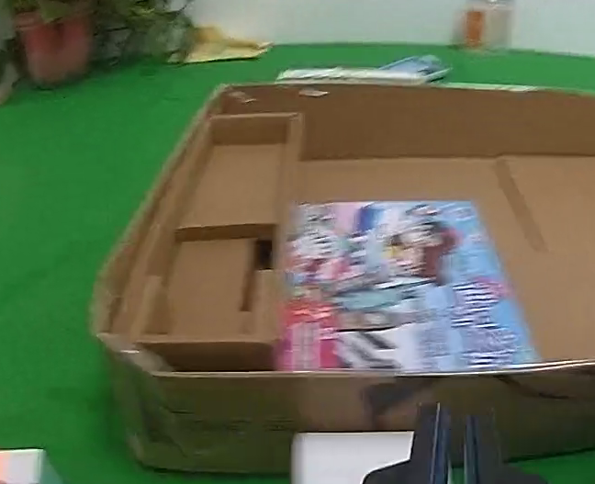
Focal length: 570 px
<question>In this image, is point 387,26 over 60 in away from the camera? Reply YES or NO.</question>
<answer>NO.</answer>
<question>Estimate how far from the lens point 351,395 is.</question>
<answer>About 8.7 in.</answer>
<question>At what distance from the camera does point 231,79 appear?</question>
<answer>About 32.8 in.</answer>
<question>Between point 451,134 and point 231,79, what's the distance?</question>
<answer>About 16.9 in.</answer>
<question>Judging by depth only, is point 193,410 nearer to the viewer than point 251,223? Reply YES or NO.</question>
<answer>YES.</answer>
<question>Work out whether point 239,16 or point 451,134 is the more distant one.</question>
<answer>Point 239,16.</answer>
<question>What distance separates point 251,223 from point 351,395?</question>
<answer>About 6.5 in.</answer>
<question>Tell me the distance between point 387,26 and point 239,16.</question>
<answer>About 11.0 in.</answer>
